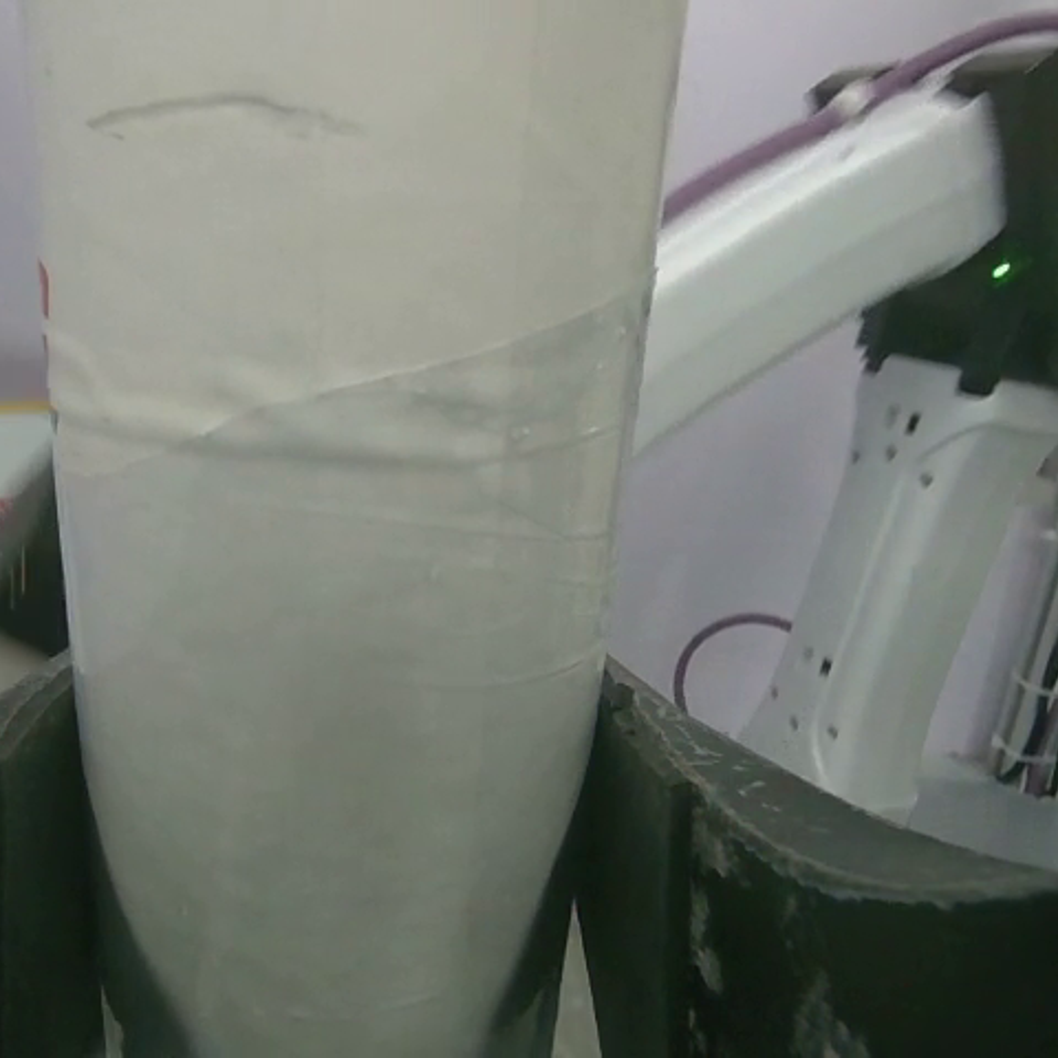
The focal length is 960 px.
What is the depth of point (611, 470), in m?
0.095
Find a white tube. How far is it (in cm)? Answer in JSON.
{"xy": [349, 175], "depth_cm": 7.5}
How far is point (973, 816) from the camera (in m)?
0.652
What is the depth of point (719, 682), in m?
0.735
